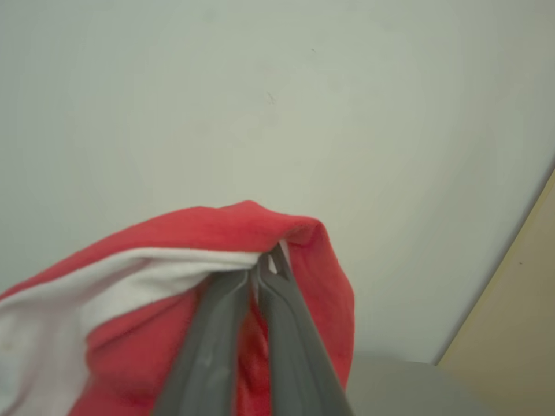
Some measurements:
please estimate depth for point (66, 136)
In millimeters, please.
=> 442 mm
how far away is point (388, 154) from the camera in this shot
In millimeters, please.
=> 562 mm
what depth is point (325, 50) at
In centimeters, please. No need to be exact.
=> 49 cm
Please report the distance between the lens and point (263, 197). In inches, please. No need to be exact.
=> 21 in
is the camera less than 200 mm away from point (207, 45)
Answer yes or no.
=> no
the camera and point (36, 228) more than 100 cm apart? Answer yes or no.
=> no
